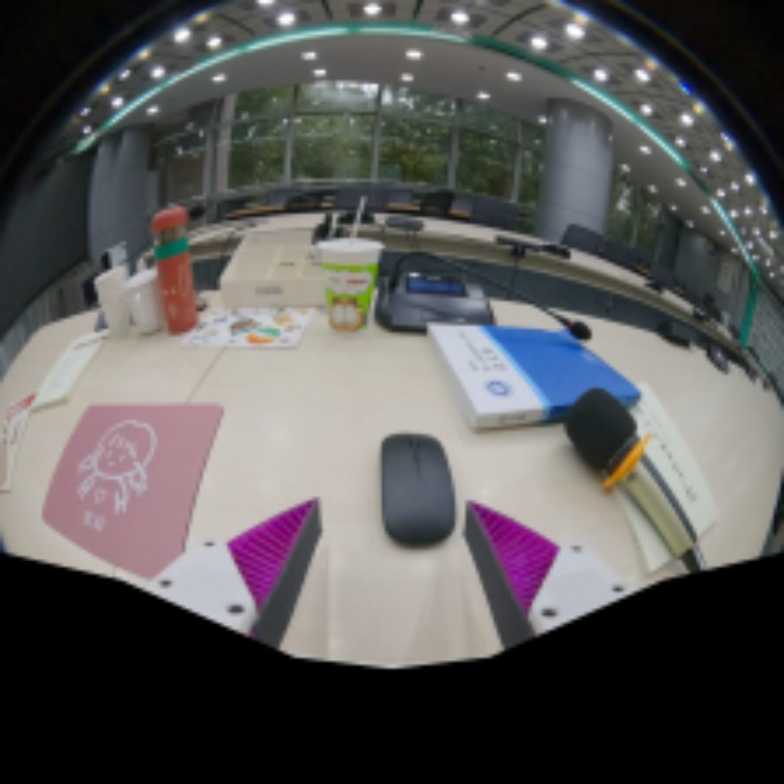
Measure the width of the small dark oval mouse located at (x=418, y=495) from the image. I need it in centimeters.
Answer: 5.4 centimeters
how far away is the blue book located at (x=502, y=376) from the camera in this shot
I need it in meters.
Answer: 0.354 meters
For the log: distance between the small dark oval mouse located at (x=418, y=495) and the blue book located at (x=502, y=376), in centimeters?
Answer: 20.1 centimeters
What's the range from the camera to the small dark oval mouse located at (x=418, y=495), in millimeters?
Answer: 219 millimeters
